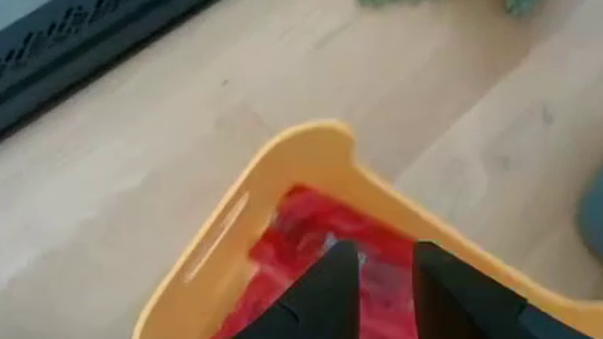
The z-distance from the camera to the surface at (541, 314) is 6.6 cm.
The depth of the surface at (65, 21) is 28.0 cm.
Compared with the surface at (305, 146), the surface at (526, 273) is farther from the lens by 6.2 cm.
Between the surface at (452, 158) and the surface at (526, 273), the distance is 8.5 cm.
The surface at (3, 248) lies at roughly 26.6 cm from the camera.
